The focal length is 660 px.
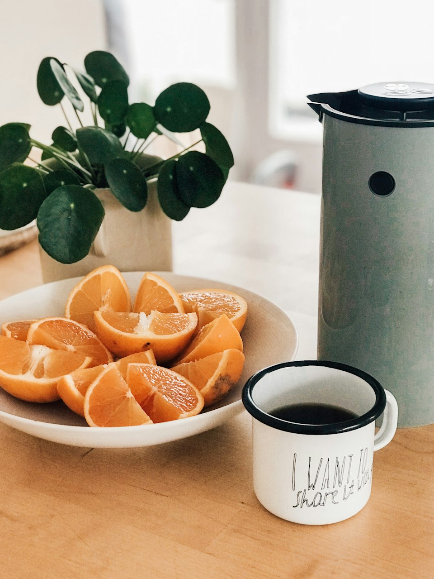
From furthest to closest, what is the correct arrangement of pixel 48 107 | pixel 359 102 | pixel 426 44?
1. pixel 426 44
2. pixel 48 107
3. pixel 359 102

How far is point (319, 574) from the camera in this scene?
507mm

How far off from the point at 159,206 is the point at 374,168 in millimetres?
366

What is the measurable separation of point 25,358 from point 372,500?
36 cm

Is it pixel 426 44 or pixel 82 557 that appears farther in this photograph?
pixel 426 44

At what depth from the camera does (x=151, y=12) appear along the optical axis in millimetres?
3268

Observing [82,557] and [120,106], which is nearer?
[82,557]

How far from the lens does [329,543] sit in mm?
535

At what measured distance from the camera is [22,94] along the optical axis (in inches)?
57.7

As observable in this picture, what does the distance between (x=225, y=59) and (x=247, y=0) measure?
315 millimetres

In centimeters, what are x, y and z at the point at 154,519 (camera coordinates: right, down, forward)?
(-5, 20, 57)

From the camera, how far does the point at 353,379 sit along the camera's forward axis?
57 centimetres

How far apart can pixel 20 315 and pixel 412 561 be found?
20.7 inches

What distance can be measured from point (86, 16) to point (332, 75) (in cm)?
172

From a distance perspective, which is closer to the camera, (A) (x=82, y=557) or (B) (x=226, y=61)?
(A) (x=82, y=557)

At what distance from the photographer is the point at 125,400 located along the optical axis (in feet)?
1.94

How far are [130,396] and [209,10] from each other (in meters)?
2.98

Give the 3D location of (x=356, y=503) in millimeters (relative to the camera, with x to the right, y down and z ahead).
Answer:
(117, 179, 551)

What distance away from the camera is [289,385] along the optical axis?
0.58m

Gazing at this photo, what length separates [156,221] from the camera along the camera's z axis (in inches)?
35.0

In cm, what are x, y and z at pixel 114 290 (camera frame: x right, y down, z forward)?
(-12, 0, 78)

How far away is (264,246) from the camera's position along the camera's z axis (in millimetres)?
1190

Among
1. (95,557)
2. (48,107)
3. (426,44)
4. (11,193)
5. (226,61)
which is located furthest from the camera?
(226,61)
